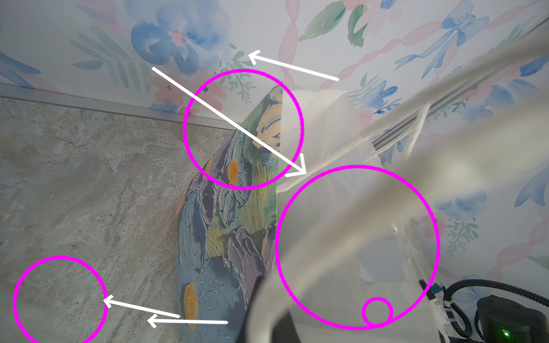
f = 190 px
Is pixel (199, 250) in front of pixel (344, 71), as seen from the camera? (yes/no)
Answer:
yes
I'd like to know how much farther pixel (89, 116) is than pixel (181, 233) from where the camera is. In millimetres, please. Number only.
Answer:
94
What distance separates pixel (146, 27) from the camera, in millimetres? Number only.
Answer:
286
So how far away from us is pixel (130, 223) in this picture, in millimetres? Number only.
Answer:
285
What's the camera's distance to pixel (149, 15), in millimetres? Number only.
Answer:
275
